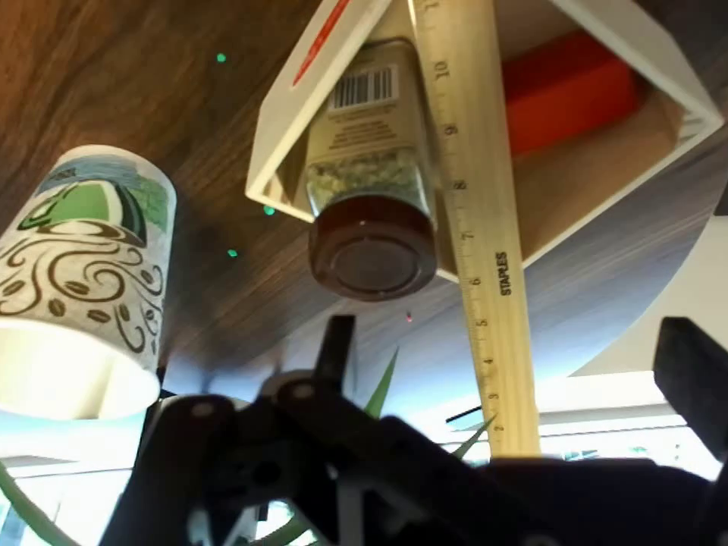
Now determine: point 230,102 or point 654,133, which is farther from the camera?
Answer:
point 230,102
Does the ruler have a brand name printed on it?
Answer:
Yes, it says STAPLES
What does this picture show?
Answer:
A tilted view of a dark wood-grain table with a patterned paper cup, a hexagonal box holding a seasoning jar and a red object, and a wooden ruler, with black gripper parts in the foreground.
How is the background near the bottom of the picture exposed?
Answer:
Very bright and overexposed
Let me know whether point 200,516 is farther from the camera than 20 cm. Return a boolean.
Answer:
false
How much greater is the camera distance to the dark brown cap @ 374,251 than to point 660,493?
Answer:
9.2 cm
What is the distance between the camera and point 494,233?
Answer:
23.8 cm
